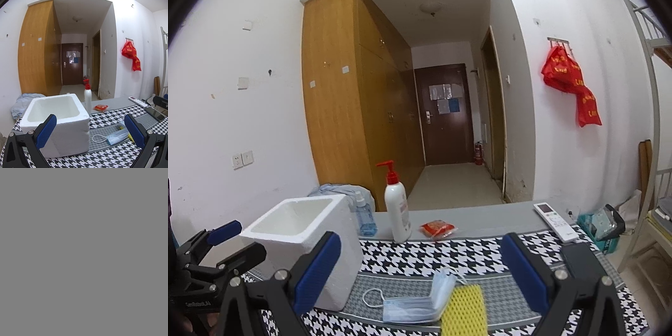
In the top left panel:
the depth at the face masks seen at (116, 137)?
[a] 0.24 metres
[b] 0.13 metres

a

What's the z-distance of point (81, 86) from the camera?
[a] 3.71 metres
[b] 14.30 metres
[c] 28.05 metres
[d] 7.29 metres

a

What distance is point (27, 134) from the camera at?
[a] 0.04 metres
[b] 0.06 metres

b

Which is closer to where the photo was taken from, point (99, 32) or point (81, 35)?
[a] point (81, 35)
[b] point (99, 32)

b

Which is at less depth: point (52, 61) or point (60, 148)?
[a] point (60, 148)
[b] point (52, 61)

a

Can you tell how far point (34, 89) is from the camera?
[a] 2.53 metres
[b] 4.83 metres
[c] 1.33 metres

c

